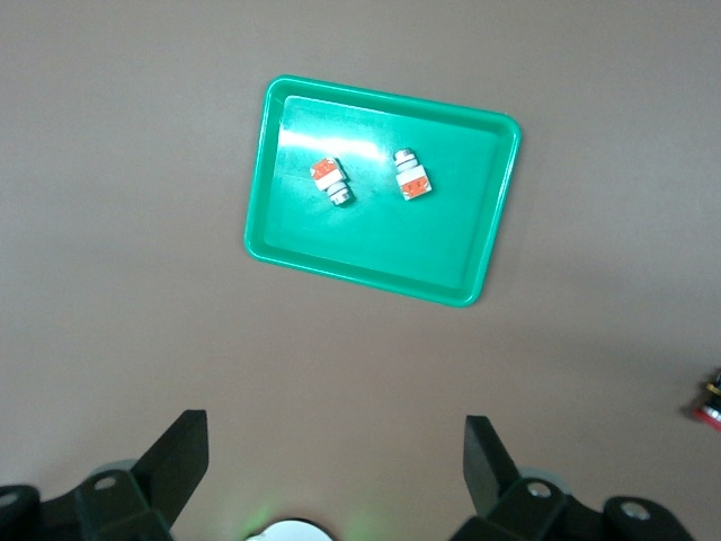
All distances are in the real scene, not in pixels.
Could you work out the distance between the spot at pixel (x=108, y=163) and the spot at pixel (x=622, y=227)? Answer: Approximately 0.738 m
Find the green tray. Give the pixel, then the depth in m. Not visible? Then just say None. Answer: (x=474, y=241), 0.593 m
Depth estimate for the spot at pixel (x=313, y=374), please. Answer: Approximately 0.670 m
